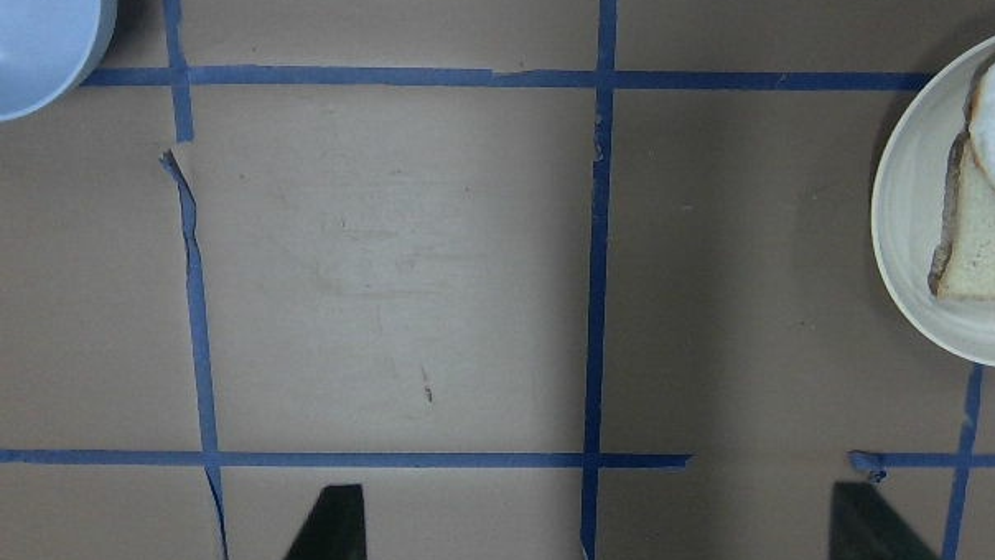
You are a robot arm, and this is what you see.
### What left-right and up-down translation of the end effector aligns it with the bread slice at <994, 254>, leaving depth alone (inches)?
9.9 right / 0.4 up

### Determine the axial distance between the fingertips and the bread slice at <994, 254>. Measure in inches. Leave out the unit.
11.2

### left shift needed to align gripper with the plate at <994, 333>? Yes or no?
No.

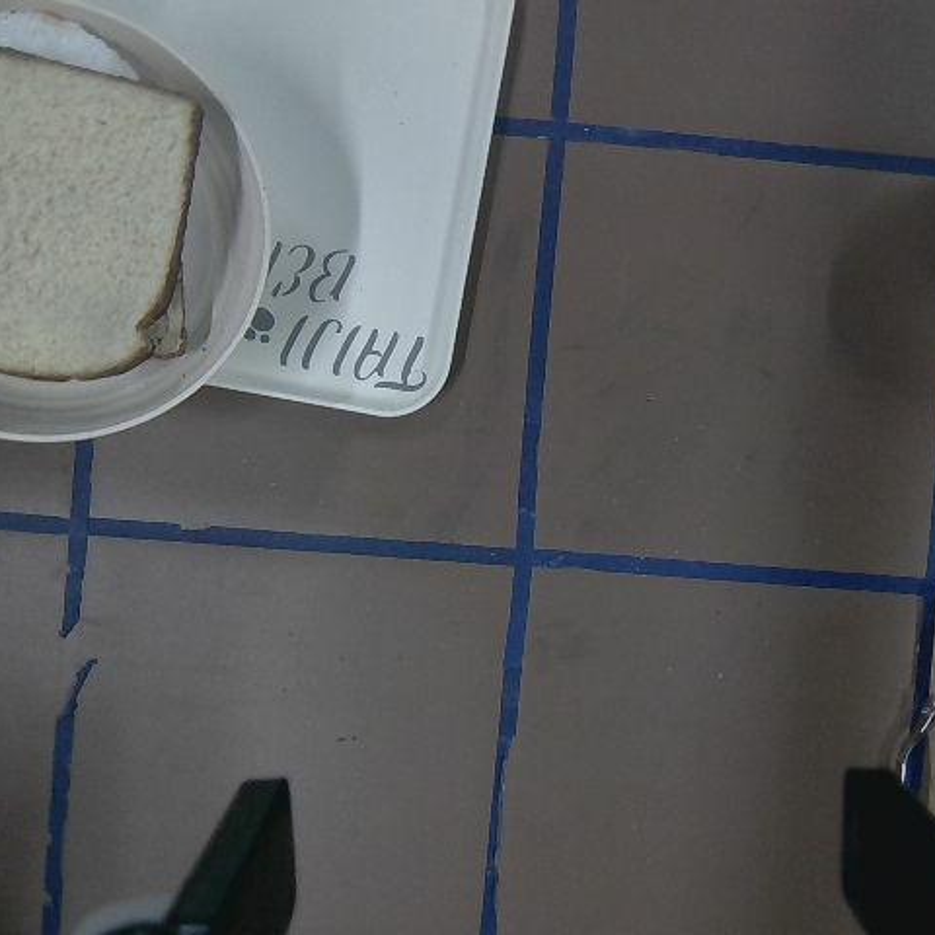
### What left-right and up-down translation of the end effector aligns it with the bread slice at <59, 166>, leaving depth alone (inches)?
8.5 left / 6.6 up

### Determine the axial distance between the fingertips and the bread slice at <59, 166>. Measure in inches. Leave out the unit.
11.0

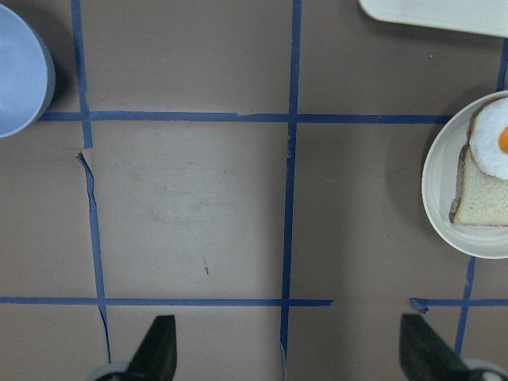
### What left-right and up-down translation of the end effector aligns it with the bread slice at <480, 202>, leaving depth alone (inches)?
9.9 right / 0.5 up

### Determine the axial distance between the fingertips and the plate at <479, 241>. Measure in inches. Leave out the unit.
11.7

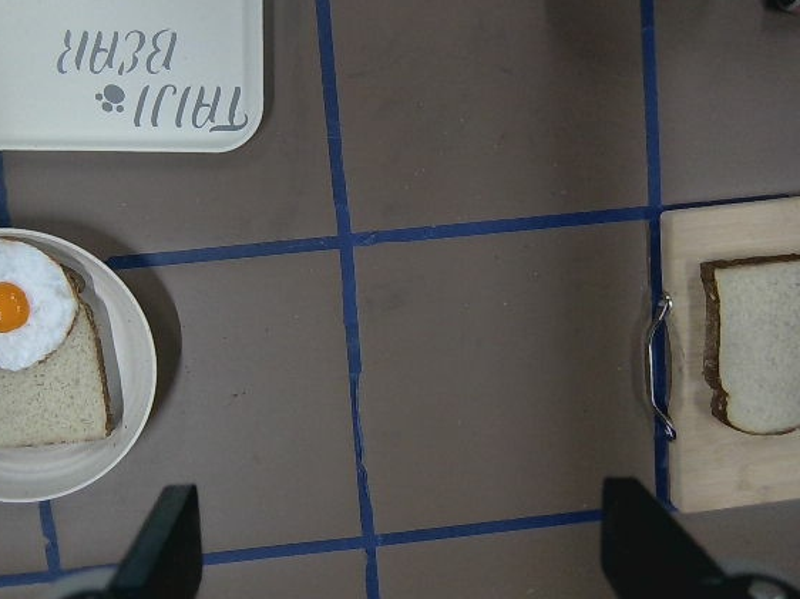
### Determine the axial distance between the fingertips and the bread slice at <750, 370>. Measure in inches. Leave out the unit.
12.9

